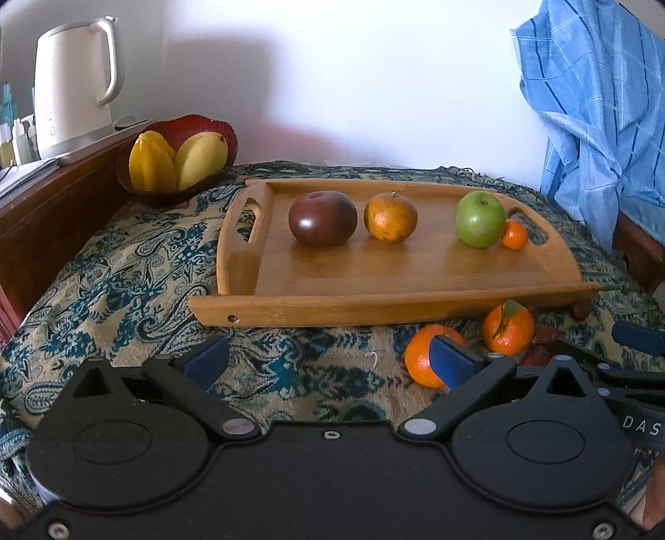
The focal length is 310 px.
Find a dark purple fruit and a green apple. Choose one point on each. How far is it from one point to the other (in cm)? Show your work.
Dark purple fruit: at (322, 218), depth ~ 28.0 cm
Green apple: at (480, 218), depth ~ 28.6 cm
Offset across the image ~ 15.9 cm
Depth offset = 28.6 - 28.0 = 0.6 cm
Distance = sqrt(offset across the image**2 + depth offset**2) = sqrt(15.9**2 + 0.6**2) = 15.9 cm
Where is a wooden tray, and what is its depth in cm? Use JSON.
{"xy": [374, 270], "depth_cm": 27.3}
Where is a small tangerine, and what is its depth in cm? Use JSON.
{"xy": [514, 235], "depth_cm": 30.0}
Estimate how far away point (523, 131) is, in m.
0.639
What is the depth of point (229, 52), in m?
0.540
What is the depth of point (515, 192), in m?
0.537
